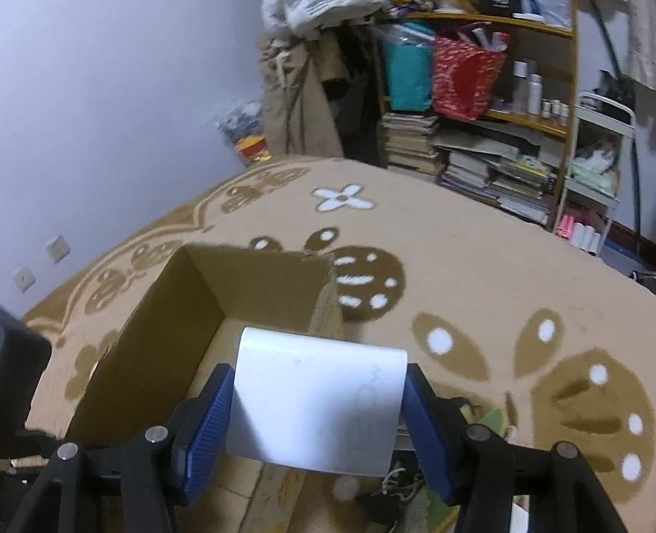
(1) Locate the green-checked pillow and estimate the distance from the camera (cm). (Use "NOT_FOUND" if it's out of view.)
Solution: NOT_FOUND
(2) I want to know how far the open carton at <192, 316> is from the camera. Measure in cm. (Use "NOT_FOUND" if it's out of view.)
Solution: Depth: 28.5 centimetres.
